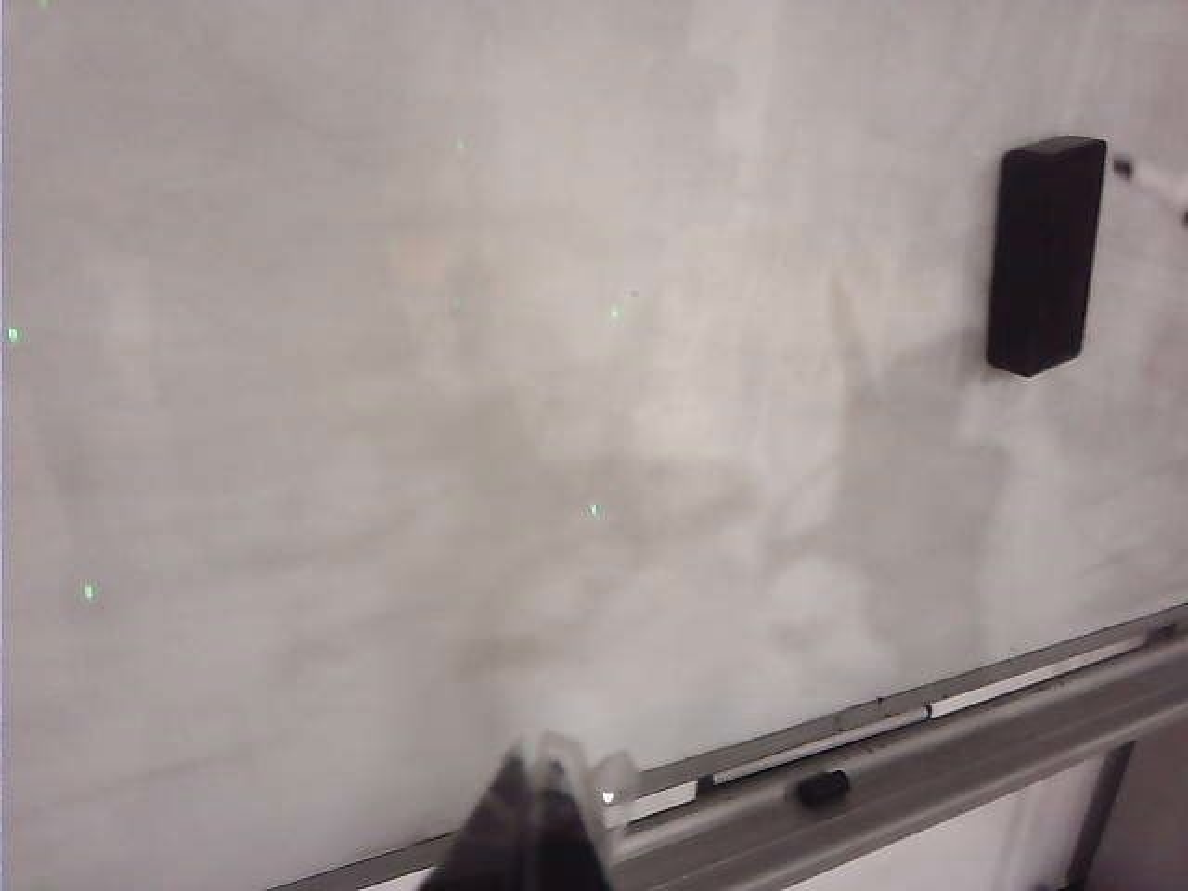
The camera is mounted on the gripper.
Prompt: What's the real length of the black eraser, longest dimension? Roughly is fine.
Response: 13 cm

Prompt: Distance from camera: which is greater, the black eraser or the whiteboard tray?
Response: the whiteboard tray

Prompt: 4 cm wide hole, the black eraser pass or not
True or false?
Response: false

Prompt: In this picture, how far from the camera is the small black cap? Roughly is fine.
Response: 55 cm

